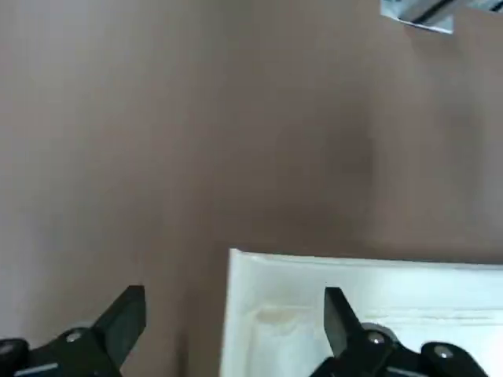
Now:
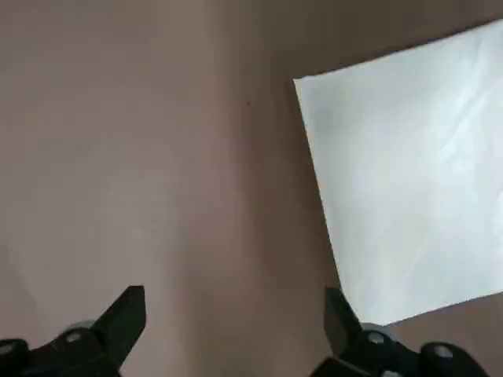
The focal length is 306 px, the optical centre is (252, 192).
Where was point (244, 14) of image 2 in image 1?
[142, 140]
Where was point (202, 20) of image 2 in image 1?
[42, 130]
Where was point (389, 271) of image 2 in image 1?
out of view
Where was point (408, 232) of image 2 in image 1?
out of view
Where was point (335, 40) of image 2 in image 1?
[314, 226]
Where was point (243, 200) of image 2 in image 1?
out of view
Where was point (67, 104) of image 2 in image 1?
out of view
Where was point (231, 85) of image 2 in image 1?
[73, 280]
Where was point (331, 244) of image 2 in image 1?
out of view
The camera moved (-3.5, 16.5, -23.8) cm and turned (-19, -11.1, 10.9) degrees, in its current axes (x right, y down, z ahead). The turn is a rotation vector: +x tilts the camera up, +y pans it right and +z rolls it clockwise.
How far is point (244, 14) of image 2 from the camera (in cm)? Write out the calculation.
In image 1: (142, 140)
Lens distortion: small
Corrected for the turn = (142, 140) rotated by (19, 11.1, -10.9) degrees = (179, 50)
Parallax in x = 179 - 244 = -65 px
Pixels from centre = 179 - 252 = -73 px
Depth = (focal length · move right - pixels from centre · move ahead) / parallax = (306 · (-3.5) - (-73) · (-23.8)) / (-65) = (-1071 - 1737.4) / (-65) = -2808.4 / (-65) = 43.2 cm
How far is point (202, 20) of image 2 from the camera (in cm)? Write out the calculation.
In image 1: (42, 130)
Lens distortion: small
Corrected for the turn = (42, 130) rotated by (19, 11.1, -10.9) degrees = (87, 65)
Parallax in x = 87 - 202 = -115 px
Pixels from centre = 87 - 252 = -165 px
Depth = (focal length · move right - pixels from centre · move ahead) / parallax = (306 · (-3.5) - (-165) · (-23.8)) / (-115) = (-1071 - 3927) / (-115) = -4998 / (-115) = 43.5 cm
